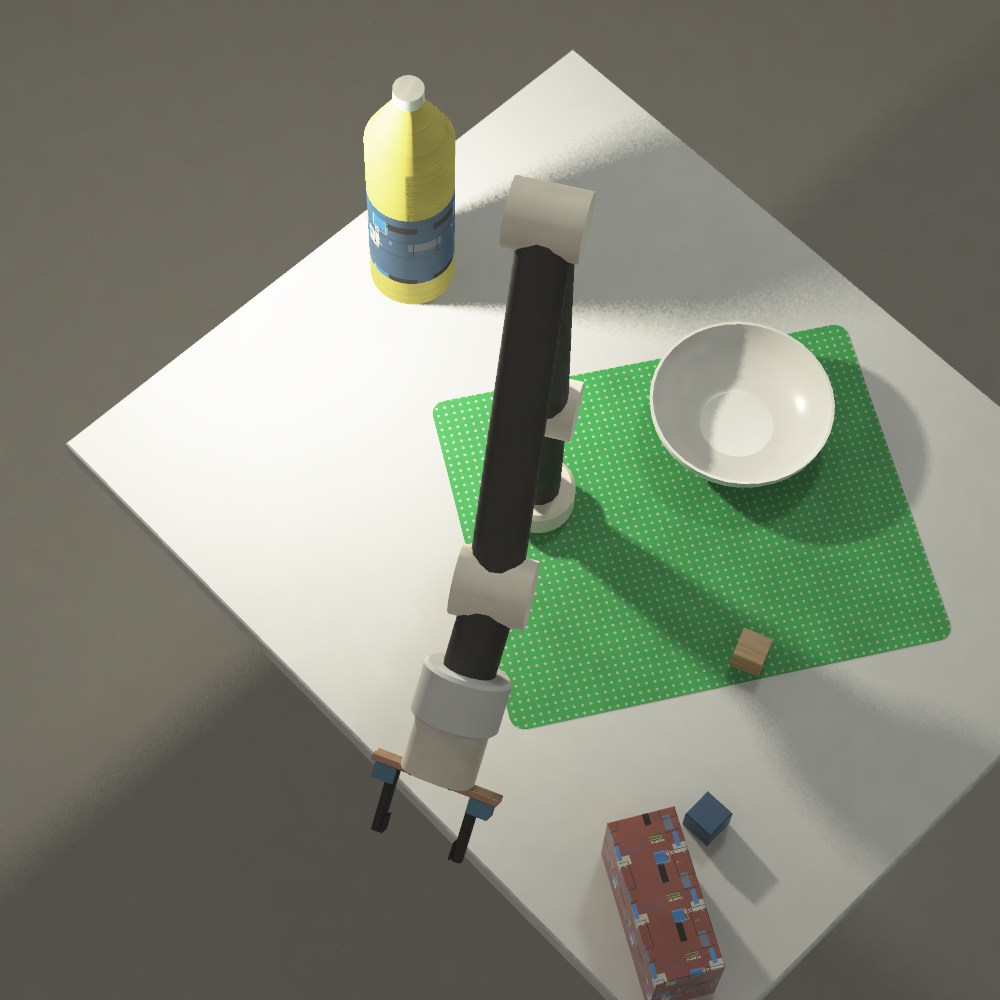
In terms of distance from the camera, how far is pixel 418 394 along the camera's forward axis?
2320 millimetres

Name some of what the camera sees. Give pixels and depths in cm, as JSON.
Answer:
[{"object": "bowl", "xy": [741, 404], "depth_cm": 231.8}, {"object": "block", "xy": [751, 652], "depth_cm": 216.9}]

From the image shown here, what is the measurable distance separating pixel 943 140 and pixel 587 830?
1.762 metres

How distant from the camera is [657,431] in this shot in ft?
7.385

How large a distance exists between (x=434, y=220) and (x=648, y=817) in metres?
0.628

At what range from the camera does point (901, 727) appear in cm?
217.0

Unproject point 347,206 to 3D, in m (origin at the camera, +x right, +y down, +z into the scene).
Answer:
(-0.231, -0.445, 3.450)

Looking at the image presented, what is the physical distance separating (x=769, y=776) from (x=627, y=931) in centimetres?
21.0

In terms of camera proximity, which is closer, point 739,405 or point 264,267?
point 739,405

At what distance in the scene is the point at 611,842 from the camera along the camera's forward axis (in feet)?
6.657

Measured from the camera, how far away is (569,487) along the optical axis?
223.7 centimetres

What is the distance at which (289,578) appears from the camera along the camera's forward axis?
2.225 m

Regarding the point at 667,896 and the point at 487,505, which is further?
the point at 667,896

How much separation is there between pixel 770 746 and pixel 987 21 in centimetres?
185.6

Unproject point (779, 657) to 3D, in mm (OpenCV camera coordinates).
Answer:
(270, 152, 2199)

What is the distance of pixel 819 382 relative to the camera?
7.518ft

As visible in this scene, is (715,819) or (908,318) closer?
(715,819)

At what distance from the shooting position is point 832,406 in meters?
2.265
